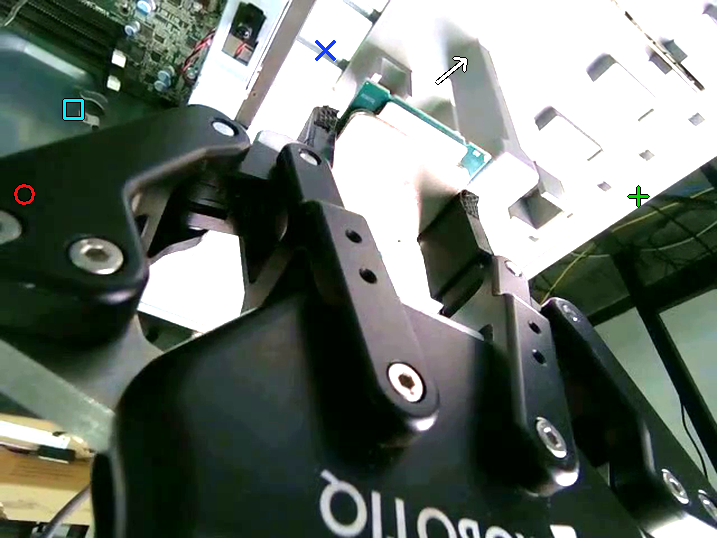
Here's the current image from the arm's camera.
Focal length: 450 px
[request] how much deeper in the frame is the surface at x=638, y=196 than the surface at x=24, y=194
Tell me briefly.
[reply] The surface at x=638, y=196 is 13.2 inches farther back.
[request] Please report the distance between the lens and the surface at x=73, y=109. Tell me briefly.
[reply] 11.8 inches.
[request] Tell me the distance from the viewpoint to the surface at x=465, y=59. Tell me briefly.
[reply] 12.2 inches.
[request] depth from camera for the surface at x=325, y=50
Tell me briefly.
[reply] It's about 12.4 inches away.
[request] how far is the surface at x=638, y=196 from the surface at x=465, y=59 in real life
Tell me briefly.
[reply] About 8.6 inches, straight-line.
